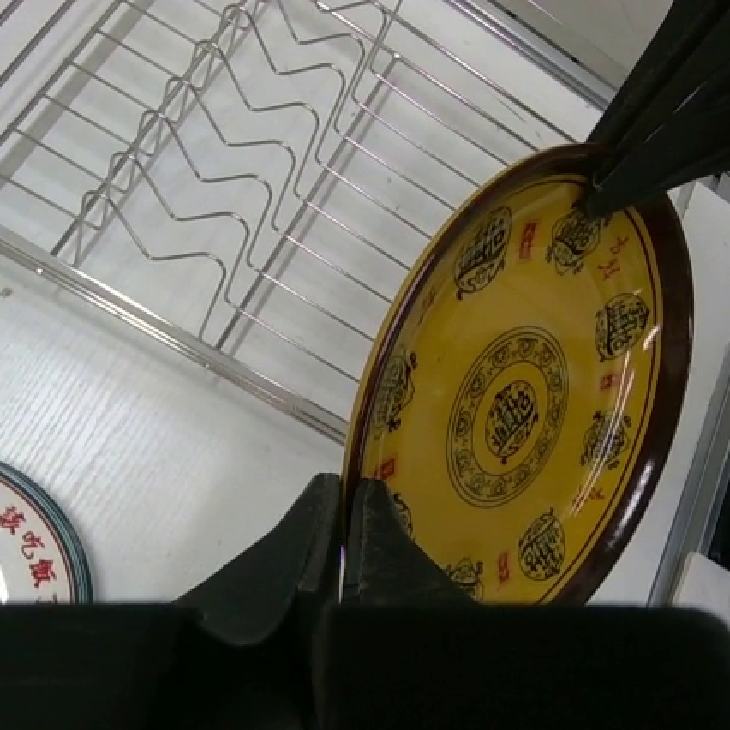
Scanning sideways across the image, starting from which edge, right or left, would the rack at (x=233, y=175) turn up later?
right
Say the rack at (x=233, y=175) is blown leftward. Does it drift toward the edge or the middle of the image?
the edge
